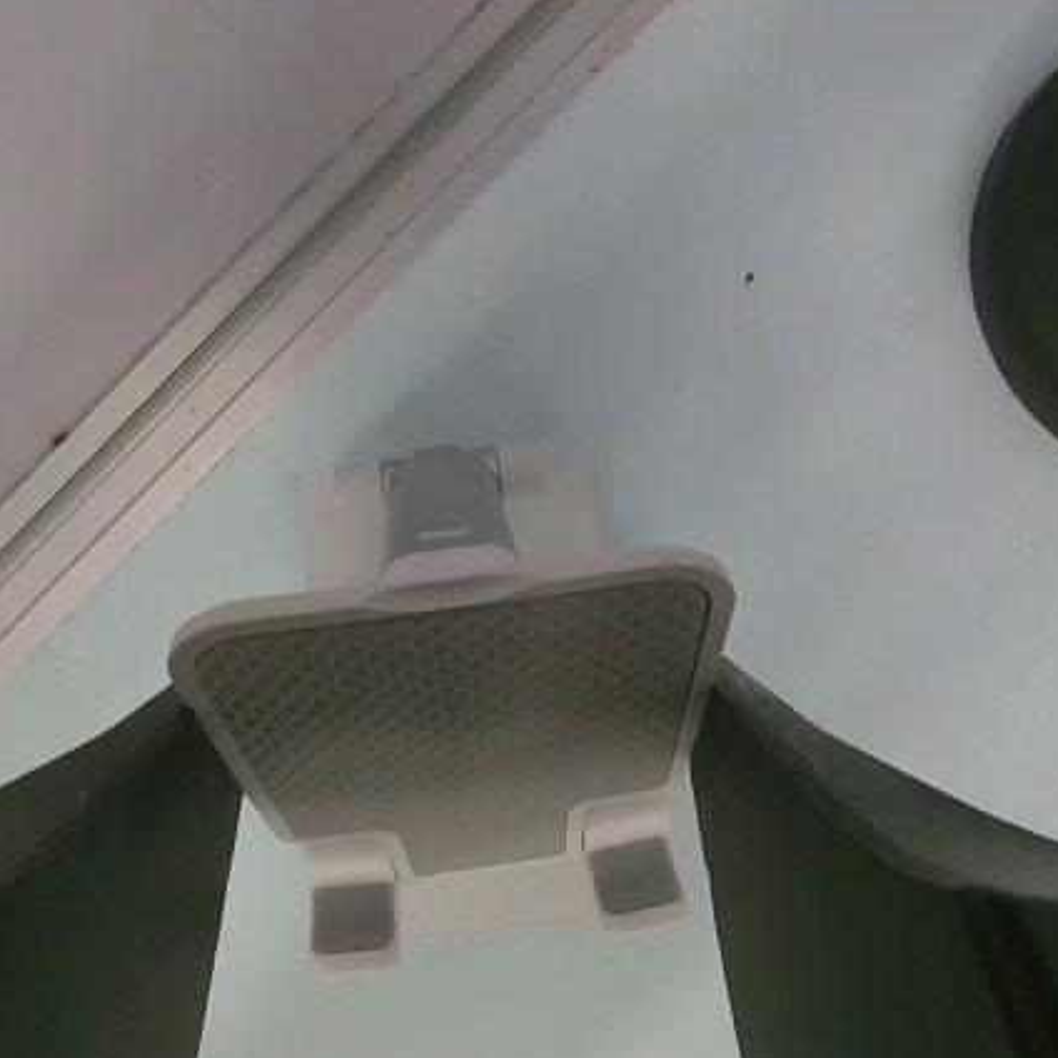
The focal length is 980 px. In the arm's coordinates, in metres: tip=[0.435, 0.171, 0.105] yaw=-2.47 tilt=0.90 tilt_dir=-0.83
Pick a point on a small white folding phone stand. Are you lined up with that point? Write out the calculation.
Small white folding phone stand: at (465, 717)
Spot straight below the gripper: (470, 655)
Offset right in the image ≈ 0.001 m
Offset up in the image ≈ -0.006 m
Image right, in the arm's axes = (cos(yaw), sin(yaw)) = (cos(-2.47), sin(-2.47)) = (-0.783, -0.622)
Image up, in the arm's axes = (-sin(yaw), cos(yaw)) = (0.622, -0.783)
Move = offset right × image right + offset up × image up = 0.001 × (-0.783, -0.622) + (-0.006) × (0.622, -0.783) = (-0.005, 0.004) m
Target = tip + move = (0.435, 0.171) + (-0.005, 0.004) = (0.430, 0.175) m
Distance to move = √((-0.005)² + 0.004²) = 0.006 m
Lined up (within 0.02 m)? 0.006 < 0.02, so yes
